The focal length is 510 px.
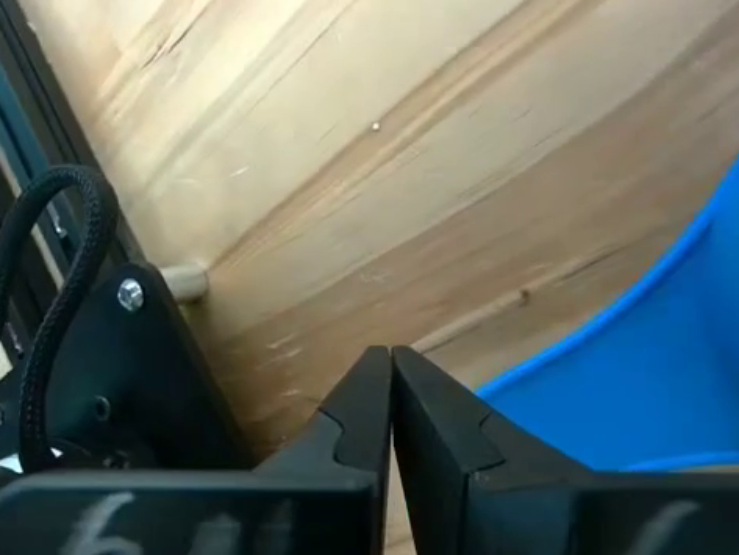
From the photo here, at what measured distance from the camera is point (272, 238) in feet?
0.509

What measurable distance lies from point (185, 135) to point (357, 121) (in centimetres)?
6.4

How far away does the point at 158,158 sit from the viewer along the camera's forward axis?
0.561ft

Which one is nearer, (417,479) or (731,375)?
(417,479)

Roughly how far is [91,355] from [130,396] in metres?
0.019

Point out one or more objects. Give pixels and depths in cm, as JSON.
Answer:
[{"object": "blue cup", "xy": [719, 341], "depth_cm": 11.0}]

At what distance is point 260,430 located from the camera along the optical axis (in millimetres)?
170

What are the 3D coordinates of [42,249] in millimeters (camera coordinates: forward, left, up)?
(186, 124, 11)

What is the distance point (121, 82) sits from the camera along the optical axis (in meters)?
0.174

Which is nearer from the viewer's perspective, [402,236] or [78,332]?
[402,236]

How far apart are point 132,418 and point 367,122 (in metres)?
0.116

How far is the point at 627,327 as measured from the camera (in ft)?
0.384

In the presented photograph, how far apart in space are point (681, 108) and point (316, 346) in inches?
4.29

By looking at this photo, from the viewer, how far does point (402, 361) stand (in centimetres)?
9.6

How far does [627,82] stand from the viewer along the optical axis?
0.109m

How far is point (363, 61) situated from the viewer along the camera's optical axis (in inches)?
5.26

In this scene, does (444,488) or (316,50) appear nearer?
(444,488)

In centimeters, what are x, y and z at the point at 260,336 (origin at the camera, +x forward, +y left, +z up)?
(16.4, 3.6, -1.9)
